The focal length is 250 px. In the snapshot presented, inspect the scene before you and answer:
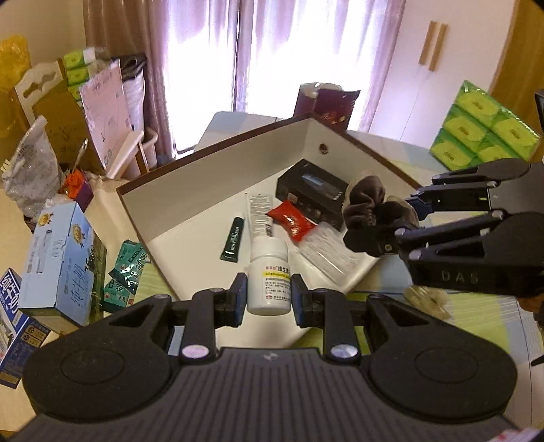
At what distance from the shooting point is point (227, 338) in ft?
0.901

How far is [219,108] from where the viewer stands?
4.627 ft

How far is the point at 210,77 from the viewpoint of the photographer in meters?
1.267

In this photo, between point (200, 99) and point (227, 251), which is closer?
point (227, 251)

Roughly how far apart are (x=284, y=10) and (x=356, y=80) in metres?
0.561

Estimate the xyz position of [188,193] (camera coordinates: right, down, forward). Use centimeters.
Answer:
(-11.6, -3.4, 34.4)

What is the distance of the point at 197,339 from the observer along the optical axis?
66mm

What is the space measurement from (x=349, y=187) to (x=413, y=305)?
0.252 metres

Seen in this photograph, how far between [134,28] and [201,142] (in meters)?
1.237

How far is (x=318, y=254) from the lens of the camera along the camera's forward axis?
1.137ft

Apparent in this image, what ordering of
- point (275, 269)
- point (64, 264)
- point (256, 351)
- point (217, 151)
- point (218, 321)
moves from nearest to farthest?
point (256, 351) < point (218, 321) < point (275, 269) < point (217, 151) < point (64, 264)

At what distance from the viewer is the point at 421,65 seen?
0.784m

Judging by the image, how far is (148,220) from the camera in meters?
0.321

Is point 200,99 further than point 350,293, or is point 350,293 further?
point 200,99

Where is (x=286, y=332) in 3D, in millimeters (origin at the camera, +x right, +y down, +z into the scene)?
(20, 140, 286)

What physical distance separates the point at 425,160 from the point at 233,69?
110.8 centimetres

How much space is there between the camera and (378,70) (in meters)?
1.143

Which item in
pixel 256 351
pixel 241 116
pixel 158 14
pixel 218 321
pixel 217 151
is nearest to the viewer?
pixel 256 351

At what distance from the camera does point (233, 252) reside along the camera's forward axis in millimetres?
349

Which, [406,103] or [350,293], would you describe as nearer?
[350,293]

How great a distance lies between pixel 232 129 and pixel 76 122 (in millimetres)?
652

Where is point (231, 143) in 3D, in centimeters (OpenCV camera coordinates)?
(-5.4, -10.3, 34.2)

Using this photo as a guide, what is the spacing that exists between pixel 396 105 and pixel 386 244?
1.220 meters
